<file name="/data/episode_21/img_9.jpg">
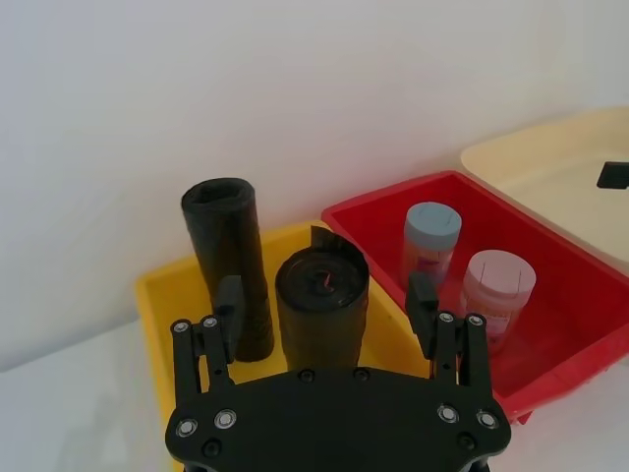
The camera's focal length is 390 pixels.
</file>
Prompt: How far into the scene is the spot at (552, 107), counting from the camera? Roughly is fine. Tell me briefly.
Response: Estimated at 22 inches.

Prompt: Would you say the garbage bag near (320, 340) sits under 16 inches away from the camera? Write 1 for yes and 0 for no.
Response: 1

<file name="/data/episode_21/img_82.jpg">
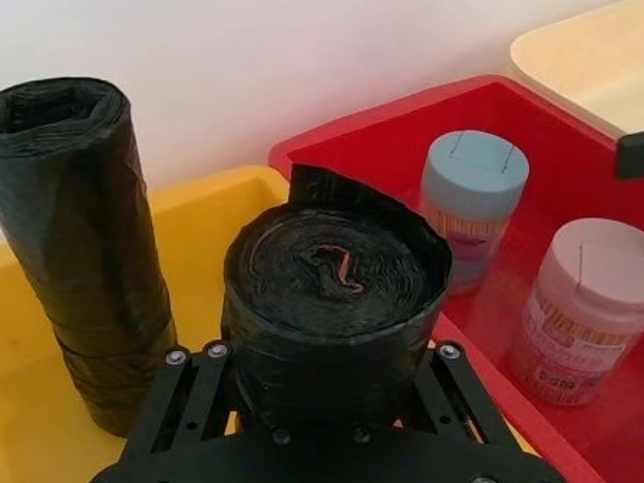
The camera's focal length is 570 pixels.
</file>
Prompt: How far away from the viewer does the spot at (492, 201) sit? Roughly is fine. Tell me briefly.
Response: Maybe 11 inches.

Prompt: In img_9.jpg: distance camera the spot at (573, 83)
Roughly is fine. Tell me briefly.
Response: It's about 22 inches away.

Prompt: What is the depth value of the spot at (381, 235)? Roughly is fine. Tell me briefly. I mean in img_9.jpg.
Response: Estimated at 17 inches.

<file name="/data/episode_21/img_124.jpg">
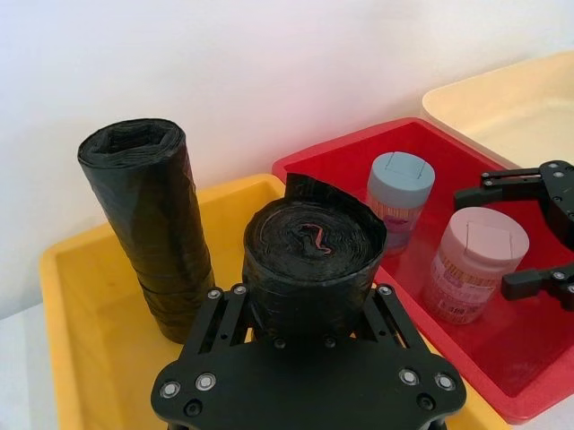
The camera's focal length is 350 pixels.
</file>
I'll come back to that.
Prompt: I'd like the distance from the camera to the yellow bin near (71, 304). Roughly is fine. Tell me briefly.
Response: Somewhere near 9 inches.

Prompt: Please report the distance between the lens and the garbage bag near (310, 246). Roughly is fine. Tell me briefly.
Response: That's 5 inches.

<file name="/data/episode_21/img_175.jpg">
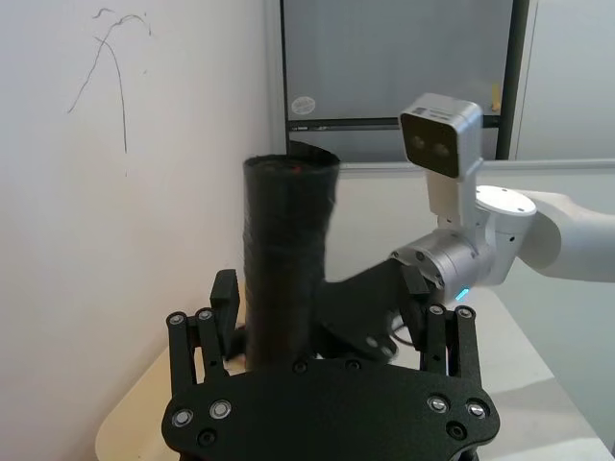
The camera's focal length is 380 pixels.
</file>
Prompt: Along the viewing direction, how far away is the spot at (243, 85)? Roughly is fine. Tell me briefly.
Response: 32 inches or so.

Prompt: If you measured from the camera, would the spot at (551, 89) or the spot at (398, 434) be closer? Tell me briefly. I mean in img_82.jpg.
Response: The spot at (398, 434), I think.

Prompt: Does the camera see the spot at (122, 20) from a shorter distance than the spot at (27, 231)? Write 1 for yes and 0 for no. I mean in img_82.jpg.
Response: 0

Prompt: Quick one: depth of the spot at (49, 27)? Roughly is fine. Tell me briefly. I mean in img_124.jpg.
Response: Looks like 7 inches.

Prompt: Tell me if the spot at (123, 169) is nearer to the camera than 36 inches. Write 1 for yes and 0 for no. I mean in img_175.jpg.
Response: 1

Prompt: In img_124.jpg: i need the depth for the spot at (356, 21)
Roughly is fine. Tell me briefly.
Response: It's about 12 inches away.

